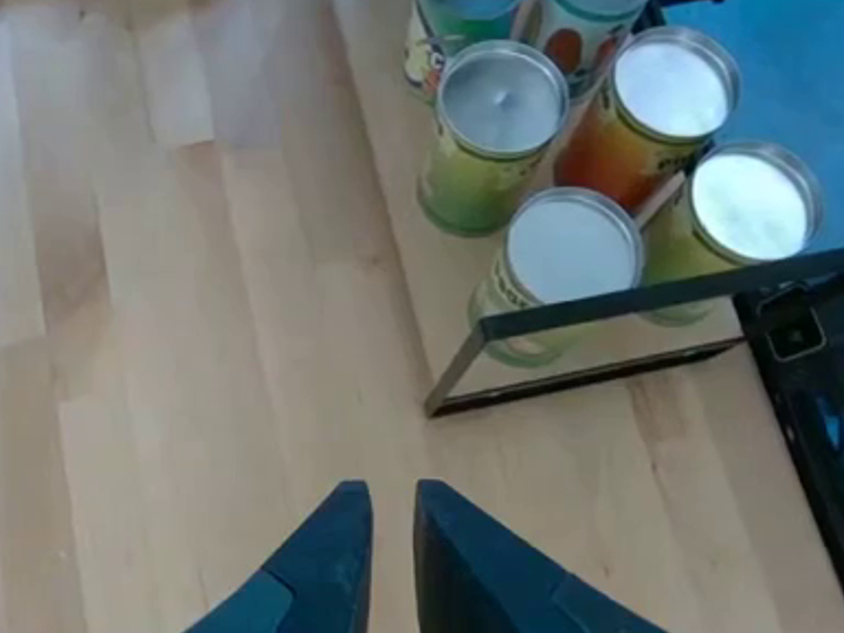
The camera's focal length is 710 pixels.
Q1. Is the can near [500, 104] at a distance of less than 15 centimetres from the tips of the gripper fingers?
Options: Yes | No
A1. No

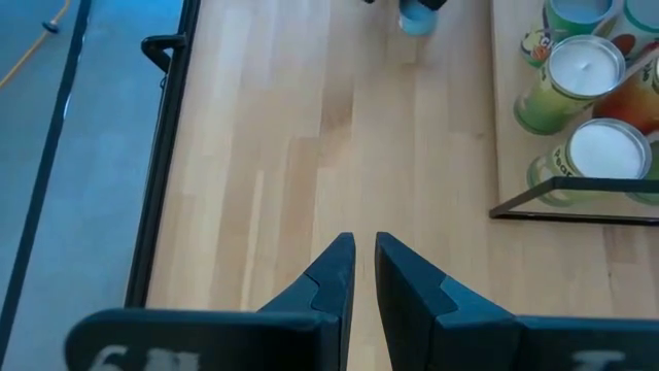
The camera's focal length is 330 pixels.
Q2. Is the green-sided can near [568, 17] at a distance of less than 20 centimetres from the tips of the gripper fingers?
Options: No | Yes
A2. No

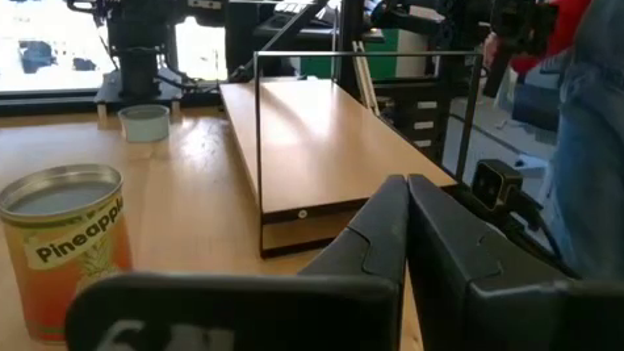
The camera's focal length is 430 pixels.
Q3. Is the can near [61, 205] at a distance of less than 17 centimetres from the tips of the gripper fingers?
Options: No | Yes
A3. No

